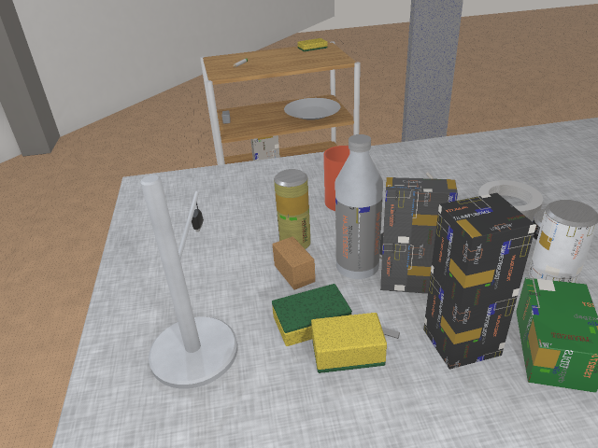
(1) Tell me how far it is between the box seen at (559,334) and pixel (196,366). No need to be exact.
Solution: 0.43 meters
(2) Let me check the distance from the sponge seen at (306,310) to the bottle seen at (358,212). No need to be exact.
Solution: 0.15 meters
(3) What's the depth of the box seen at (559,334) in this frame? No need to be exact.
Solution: 0.57 meters
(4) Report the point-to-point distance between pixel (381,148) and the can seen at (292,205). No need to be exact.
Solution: 0.44 meters
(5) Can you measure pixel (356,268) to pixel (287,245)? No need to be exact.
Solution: 0.11 meters
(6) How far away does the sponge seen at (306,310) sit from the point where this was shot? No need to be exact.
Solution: 0.66 meters
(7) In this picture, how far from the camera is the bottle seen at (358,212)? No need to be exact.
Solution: 0.69 meters
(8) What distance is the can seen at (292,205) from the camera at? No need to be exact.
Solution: 0.77 meters
